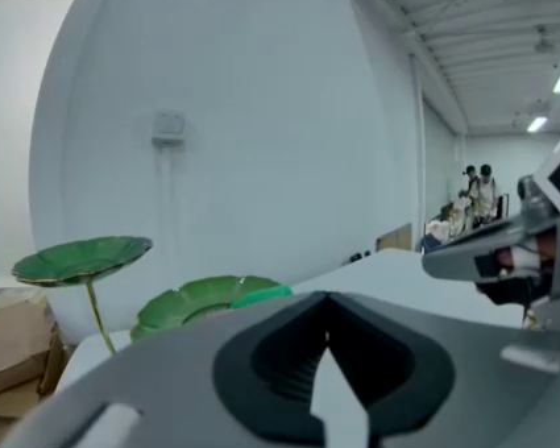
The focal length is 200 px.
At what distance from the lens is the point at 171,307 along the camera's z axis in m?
0.271

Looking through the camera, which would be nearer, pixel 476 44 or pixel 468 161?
pixel 476 44

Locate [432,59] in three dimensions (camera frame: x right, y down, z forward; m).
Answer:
(1.703, -1.897, 1.379)

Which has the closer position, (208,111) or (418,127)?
(208,111)

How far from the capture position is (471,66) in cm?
126.5

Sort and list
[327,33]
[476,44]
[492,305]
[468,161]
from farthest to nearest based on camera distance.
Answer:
[468,161] → [476,44] → [327,33] → [492,305]

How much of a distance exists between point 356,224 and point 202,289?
0.867m

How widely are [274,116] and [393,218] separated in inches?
42.91

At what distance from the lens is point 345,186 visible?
0.918 metres

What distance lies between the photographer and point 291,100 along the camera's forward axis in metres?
0.681

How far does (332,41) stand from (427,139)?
2.263 m

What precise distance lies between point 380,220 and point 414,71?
64.57 inches

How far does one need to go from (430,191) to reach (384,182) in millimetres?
1880

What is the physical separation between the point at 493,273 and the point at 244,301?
10.02 inches

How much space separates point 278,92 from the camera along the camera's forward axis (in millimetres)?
645

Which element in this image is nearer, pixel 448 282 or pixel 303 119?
pixel 448 282

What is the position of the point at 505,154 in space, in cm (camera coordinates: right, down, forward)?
(513.1, -145.2, 257.7)

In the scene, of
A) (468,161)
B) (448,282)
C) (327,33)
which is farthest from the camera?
(468,161)

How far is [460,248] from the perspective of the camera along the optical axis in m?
0.117

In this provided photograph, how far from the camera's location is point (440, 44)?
1.135 meters

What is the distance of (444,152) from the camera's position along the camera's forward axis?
2708mm

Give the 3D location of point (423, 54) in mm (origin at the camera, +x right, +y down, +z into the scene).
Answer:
(1400, -1725, 1231)

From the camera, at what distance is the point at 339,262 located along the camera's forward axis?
0.954m
